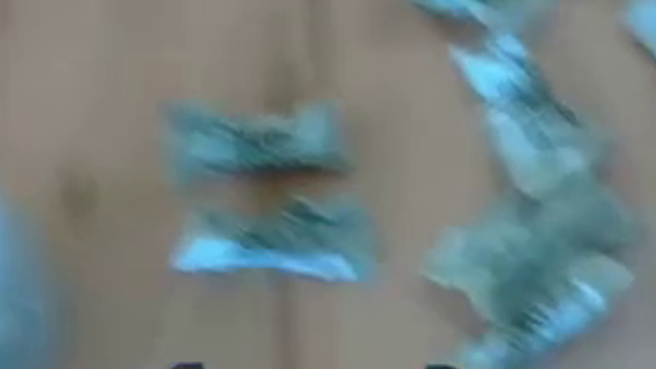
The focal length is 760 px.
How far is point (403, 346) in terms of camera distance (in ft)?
0.686

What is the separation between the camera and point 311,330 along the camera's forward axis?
214 mm

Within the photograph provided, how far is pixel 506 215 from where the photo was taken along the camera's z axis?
214 mm

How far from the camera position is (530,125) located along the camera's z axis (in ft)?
0.736

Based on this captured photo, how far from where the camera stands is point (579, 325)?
206mm

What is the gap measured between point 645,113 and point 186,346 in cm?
14.8

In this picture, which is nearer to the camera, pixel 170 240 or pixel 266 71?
pixel 170 240

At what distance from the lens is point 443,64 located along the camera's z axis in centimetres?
24.7

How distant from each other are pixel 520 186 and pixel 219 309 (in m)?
0.092

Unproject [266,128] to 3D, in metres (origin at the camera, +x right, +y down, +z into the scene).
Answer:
(-0.019, -0.017, 0.236)

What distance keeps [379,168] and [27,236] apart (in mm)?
113

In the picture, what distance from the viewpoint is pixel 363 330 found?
213mm

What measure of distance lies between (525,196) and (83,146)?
0.141 m

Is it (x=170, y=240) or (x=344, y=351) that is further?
(x=170, y=240)

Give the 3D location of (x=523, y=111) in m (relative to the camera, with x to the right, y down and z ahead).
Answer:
(0.055, -0.020, 0.226)

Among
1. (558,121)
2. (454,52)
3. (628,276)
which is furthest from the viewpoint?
(454,52)

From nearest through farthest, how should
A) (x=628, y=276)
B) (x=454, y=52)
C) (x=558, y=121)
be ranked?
1. (x=628, y=276)
2. (x=558, y=121)
3. (x=454, y=52)

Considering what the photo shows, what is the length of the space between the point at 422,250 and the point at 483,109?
0.049 metres

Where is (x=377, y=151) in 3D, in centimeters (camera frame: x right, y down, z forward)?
(1.4, -1.0, 23.7)

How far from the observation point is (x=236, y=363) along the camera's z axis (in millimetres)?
212

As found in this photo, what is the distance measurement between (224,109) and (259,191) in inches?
1.34

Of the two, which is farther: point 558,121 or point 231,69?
point 231,69

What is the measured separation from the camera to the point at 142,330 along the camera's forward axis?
0.220m
